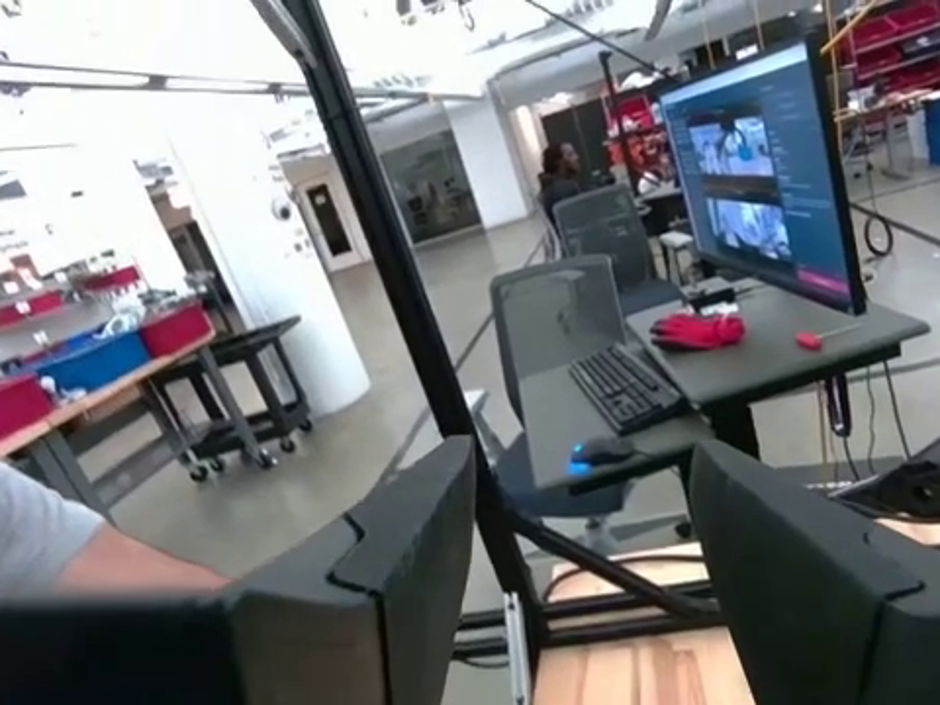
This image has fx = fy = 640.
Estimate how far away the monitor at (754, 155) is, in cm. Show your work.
Actual span ≈ 41.4 cm
Opposite edges: (737, 64), (779, 287)
Span in pixels = √((779 − 737)² + (287 − 64)²) = 227 px
Depth = focal length × actual span ÷ span in pixels = 640 × 41.4 ÷ 227 = 116.7 cm
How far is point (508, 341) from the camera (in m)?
2.145
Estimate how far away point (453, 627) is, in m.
0.090
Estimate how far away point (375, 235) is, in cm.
71.6
